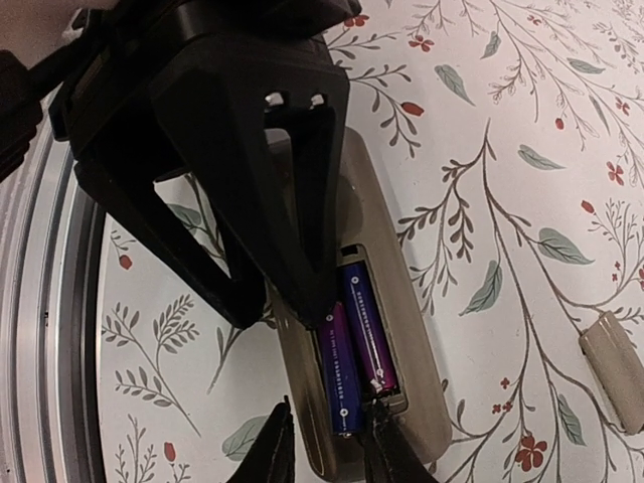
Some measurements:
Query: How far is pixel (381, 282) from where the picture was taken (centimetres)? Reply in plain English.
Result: Roughly 11.1 centimeters from the viewpoint.
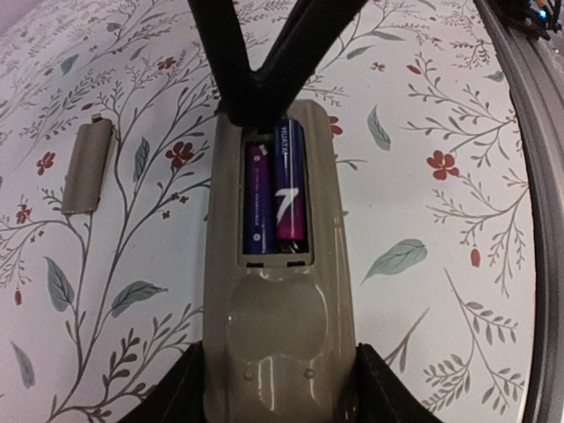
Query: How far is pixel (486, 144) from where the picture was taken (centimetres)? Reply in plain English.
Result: Roughly 14.1 centimeters from the viewpoint.
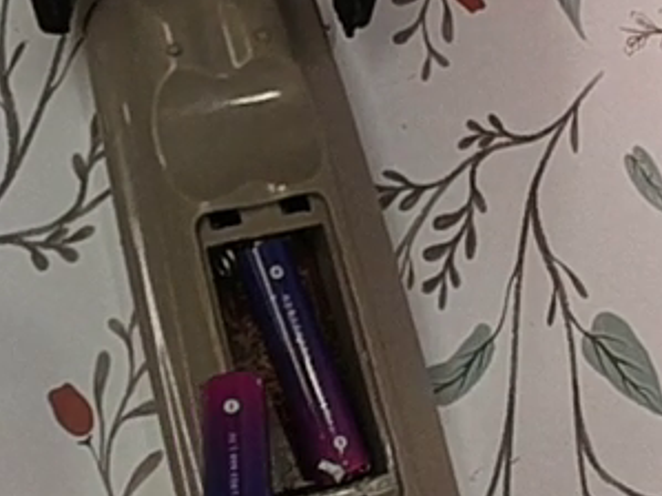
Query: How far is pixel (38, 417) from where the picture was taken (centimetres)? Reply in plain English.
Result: Roughly 13.4 centimeters from the viewpoint.
